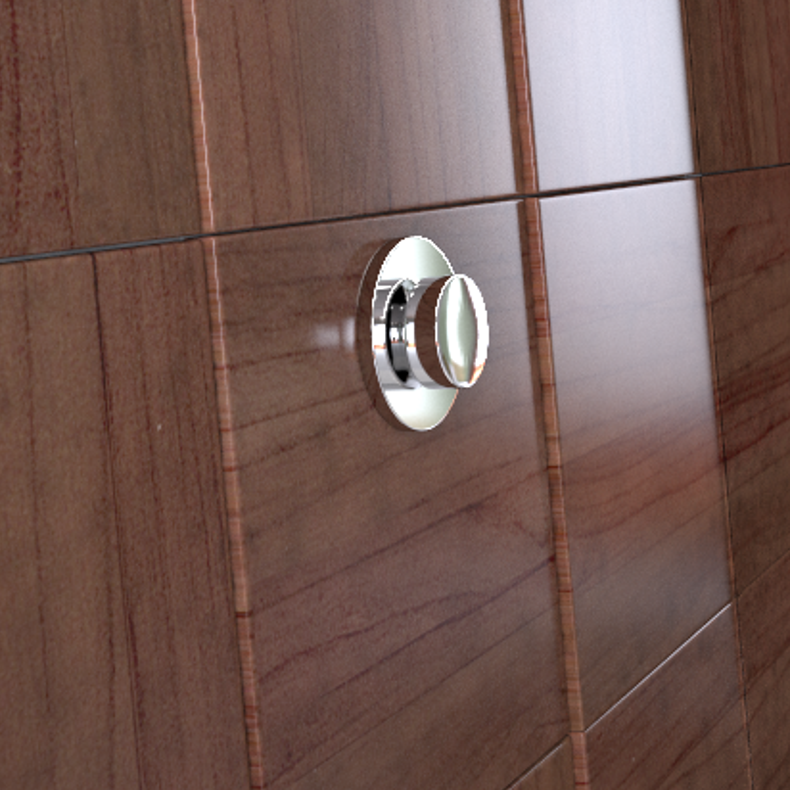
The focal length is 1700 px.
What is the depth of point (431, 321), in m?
0.832
